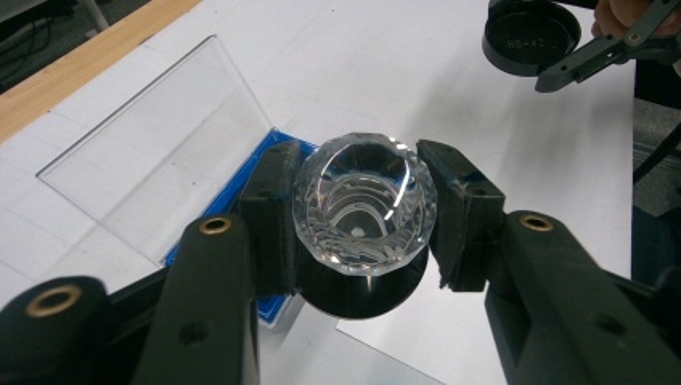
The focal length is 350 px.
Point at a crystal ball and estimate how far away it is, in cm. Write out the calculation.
Position in the image: (365, 196)
Endpoints: (364, 133), (364, 275)
Size in the image = 275 - 133 = 142 px
Physical size ~ 4.0 cm
Distance from the camera = focal length * physical size / size in the image = 350 * 4.0 / 142 = 9.9 cm
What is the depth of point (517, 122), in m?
0.312
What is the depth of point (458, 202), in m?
0.082
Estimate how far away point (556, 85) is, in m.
0.207
